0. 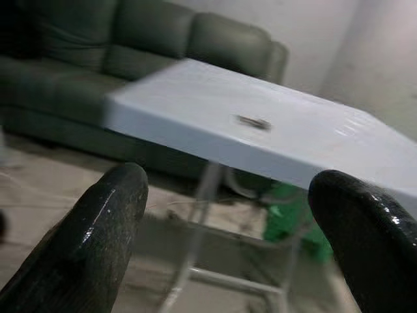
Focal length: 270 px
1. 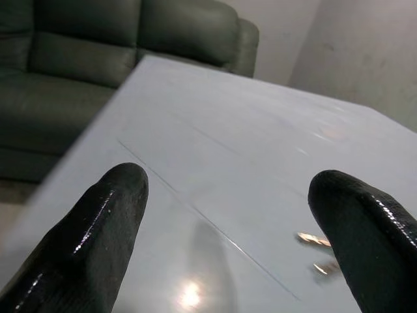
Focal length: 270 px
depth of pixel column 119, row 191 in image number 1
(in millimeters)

76 mm

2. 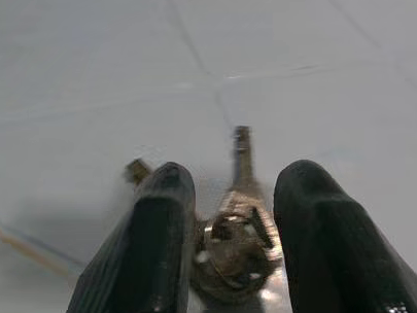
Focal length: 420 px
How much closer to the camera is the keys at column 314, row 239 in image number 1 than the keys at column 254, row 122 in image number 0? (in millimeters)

259 mm

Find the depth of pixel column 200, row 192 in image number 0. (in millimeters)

831 mm

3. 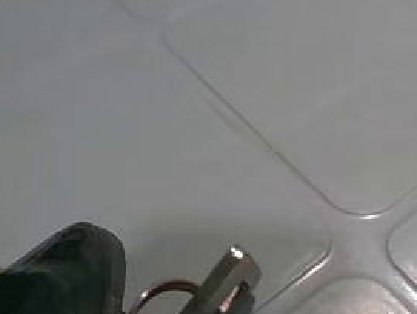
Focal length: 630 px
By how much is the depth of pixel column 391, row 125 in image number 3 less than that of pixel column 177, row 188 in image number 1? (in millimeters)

54 mm

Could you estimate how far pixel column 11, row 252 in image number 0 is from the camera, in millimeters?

875 mm

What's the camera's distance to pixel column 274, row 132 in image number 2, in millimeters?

163 mm

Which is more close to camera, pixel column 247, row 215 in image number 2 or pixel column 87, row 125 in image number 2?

pixel column 247, row 215 in image number 2

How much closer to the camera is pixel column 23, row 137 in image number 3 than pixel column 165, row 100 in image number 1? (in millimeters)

261 mm

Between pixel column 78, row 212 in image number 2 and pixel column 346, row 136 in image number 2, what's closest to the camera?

pixel column 78, row 212 in image number 2

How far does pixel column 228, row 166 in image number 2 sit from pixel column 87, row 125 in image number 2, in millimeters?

54 mm

